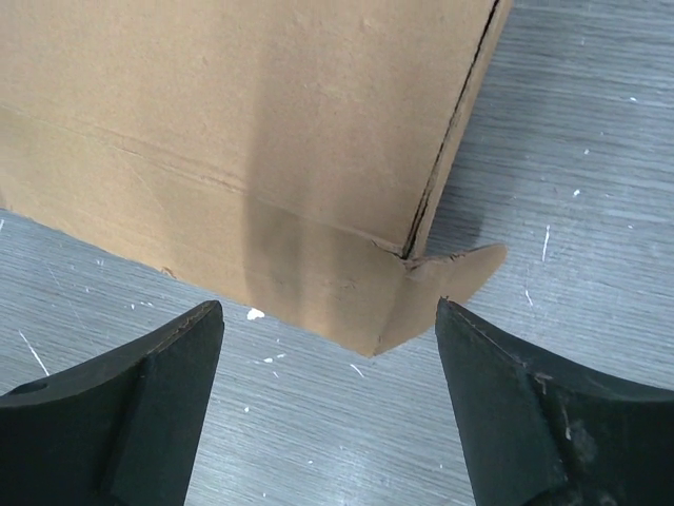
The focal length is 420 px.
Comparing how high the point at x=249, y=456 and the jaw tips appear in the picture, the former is lower.
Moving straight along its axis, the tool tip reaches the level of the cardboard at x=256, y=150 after 3.9cm.
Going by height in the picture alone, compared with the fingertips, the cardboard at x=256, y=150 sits higher.
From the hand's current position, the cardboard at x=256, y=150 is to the left.
